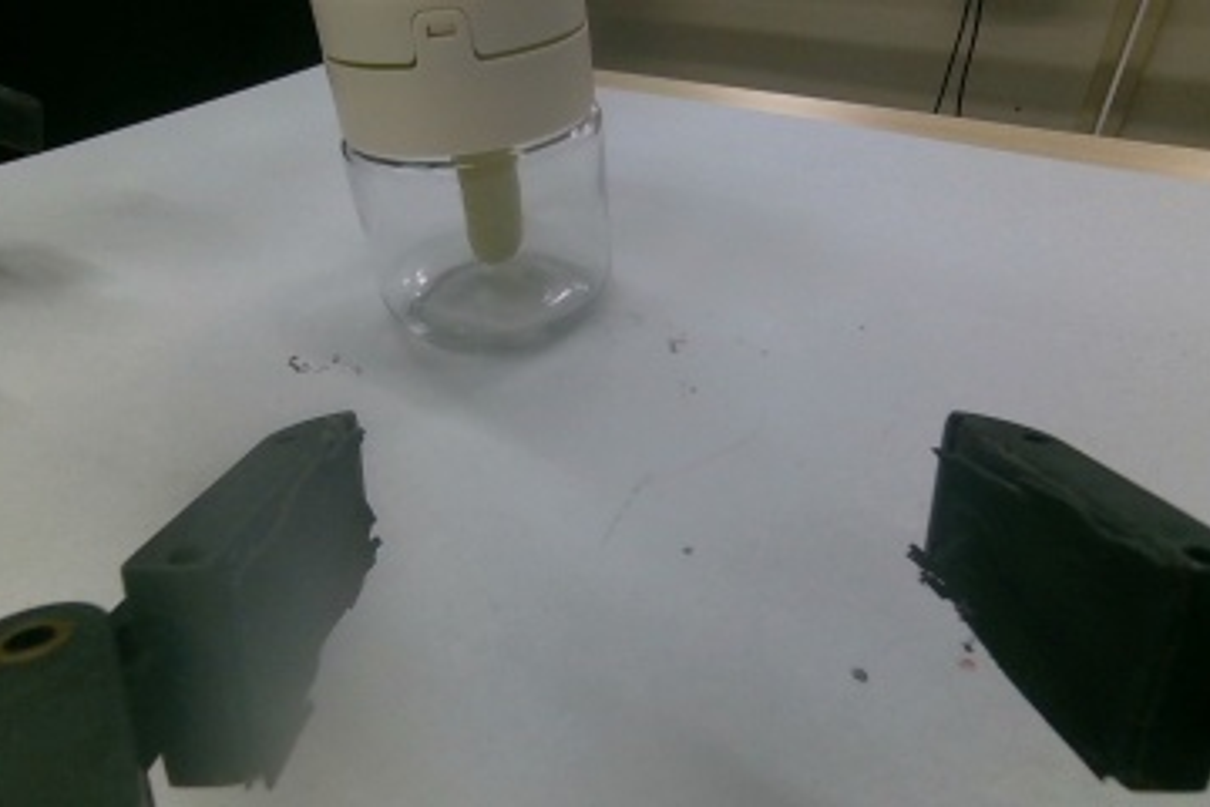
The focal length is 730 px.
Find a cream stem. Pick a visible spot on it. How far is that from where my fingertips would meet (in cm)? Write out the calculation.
Where the fingertips would meet: pixel (638, 445), depth: about 11.2 cm
Cream stem: pixel (489, 203), depth: about 22.0 cm
Forward = object depth - fingertip depth = 22.0 - 11.2 = 10.8 cm
Right of the fingertips: about -3.6 cm
Down from the fingertips: about -6.6 cm
Distance = sqrt(forward^2 + right^2 + down^2) = sqrt(10.8^2 + (-3.6)^2 + (-6.6)^2) = 13.2 cm
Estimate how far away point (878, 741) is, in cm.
13.9
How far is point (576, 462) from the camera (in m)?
0.207
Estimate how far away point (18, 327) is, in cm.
29.5
